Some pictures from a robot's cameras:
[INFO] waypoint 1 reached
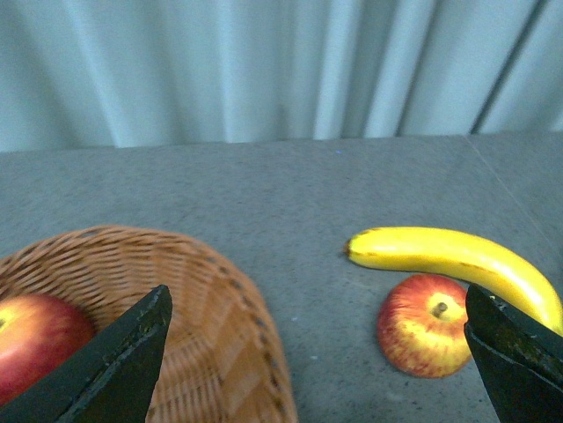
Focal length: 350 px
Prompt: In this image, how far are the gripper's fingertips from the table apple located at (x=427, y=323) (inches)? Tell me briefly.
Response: approx 6.7 inches

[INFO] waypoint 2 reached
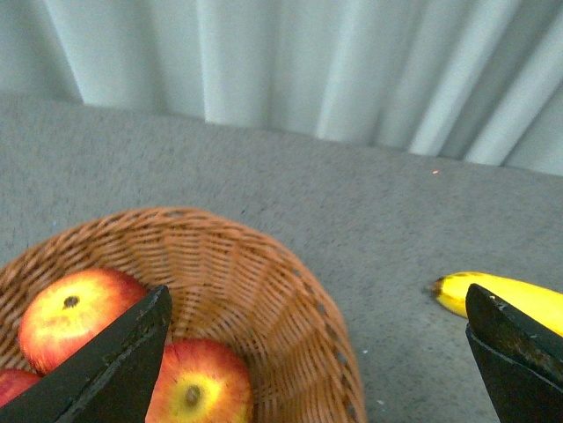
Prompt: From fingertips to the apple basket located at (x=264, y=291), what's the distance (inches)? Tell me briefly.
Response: It measures 5.9 inches.

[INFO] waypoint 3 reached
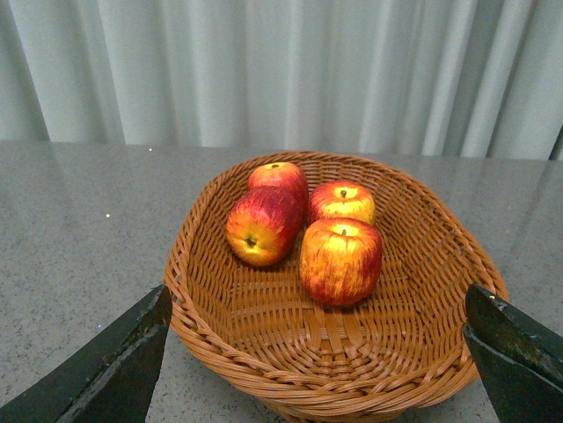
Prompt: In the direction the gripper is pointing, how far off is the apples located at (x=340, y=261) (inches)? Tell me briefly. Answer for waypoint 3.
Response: About 5.0 inches.

